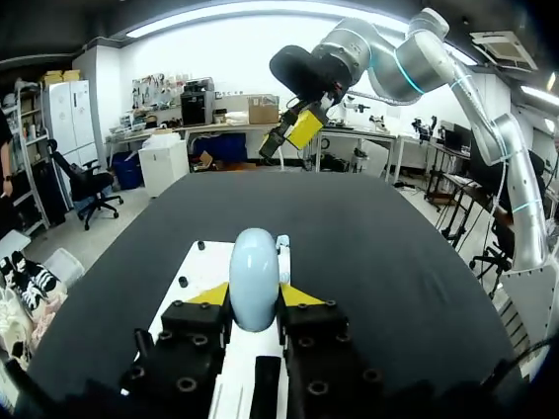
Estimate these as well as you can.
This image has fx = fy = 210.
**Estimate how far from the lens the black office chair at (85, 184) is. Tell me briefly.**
Estimated at 168.3 cm.

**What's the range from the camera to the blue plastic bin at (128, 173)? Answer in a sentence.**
It's roughly 255.7 cm from the lens.

